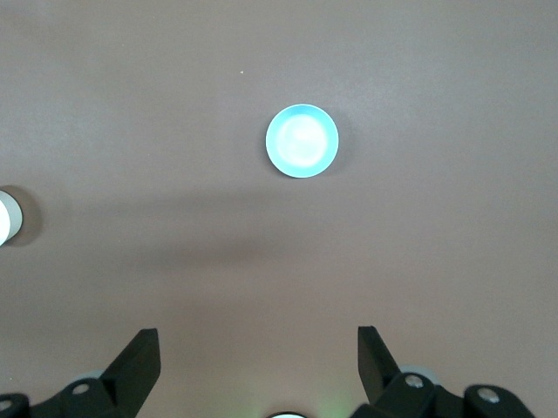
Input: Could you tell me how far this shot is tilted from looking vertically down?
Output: 11°
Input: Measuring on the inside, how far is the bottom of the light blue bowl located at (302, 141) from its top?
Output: 0.9 in
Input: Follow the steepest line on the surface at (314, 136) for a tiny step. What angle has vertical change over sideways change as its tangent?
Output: 2°
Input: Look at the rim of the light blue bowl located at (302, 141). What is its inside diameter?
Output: 4.5 in
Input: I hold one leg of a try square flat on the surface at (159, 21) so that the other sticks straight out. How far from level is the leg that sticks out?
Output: 90°
